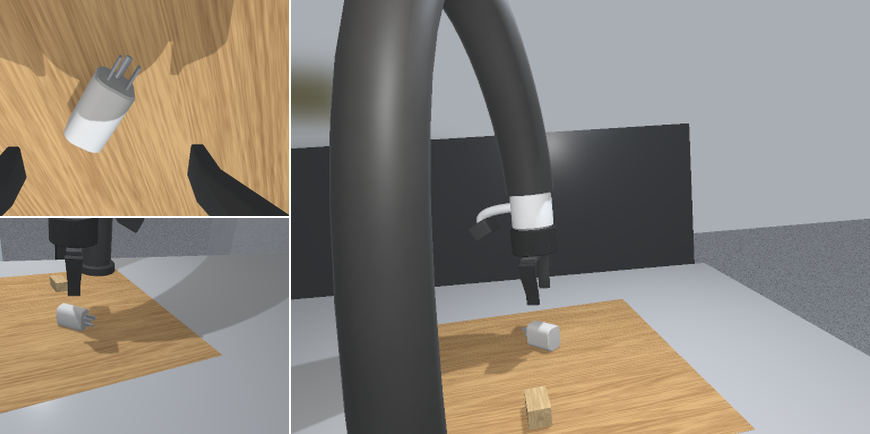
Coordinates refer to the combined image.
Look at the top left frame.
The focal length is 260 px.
Looking at the charger seen at (101, 107) and the surface at (119, 184), the one further back is the surface at (119, 184).
Looking through the camera, the surface at (60, 65) is about 17.2 cm away.
The surface at (131, 54) has a depth from the camera of 17.3 cm.
The real-world distance between the charger seen at (101, 107) and the surface at (181, 1) is approximately 8.1 cm.
